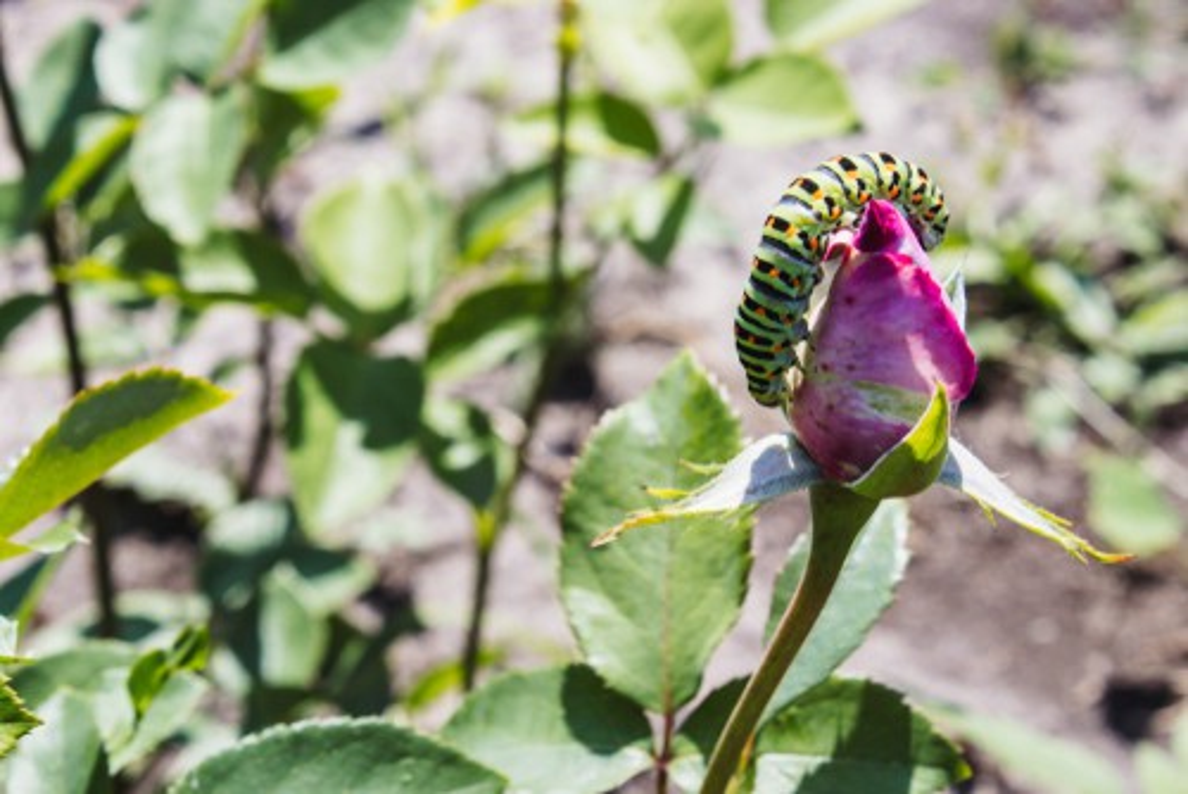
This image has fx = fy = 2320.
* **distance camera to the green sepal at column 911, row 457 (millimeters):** 242
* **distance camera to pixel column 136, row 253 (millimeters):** 453
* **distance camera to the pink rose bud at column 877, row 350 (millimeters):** 248
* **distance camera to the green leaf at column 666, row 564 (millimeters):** 312
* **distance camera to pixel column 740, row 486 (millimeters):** 254
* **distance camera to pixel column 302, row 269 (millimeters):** 463
